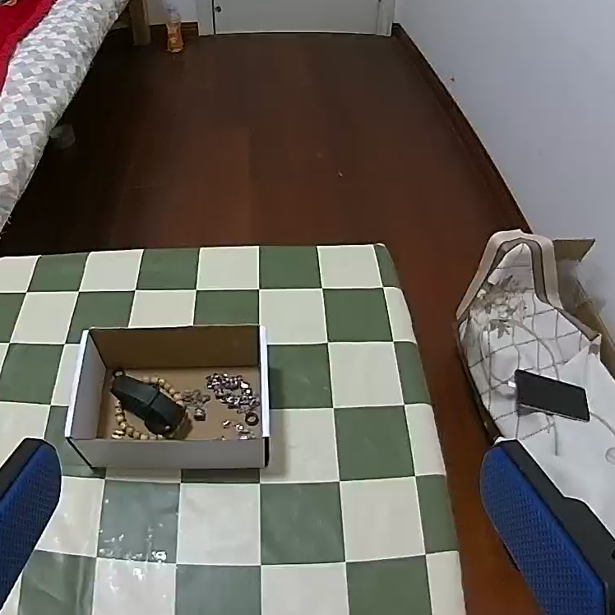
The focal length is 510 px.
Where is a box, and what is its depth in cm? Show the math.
Location: (179, 354)
Endpoints: (165, 328), (168, 468)
Span in the image = sqrt((168 - 165)^2 + (468 - 328)^2) = 140 px
Real span: about 13.5 cm
Distance = focal length * real span / span in the image = 510 * 13.5 / 140 = 49.2 cm
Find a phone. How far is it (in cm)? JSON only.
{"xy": [535, 391], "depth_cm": 76.7}
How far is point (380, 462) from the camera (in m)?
0.466
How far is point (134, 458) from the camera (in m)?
0.435
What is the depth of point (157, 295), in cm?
59.6
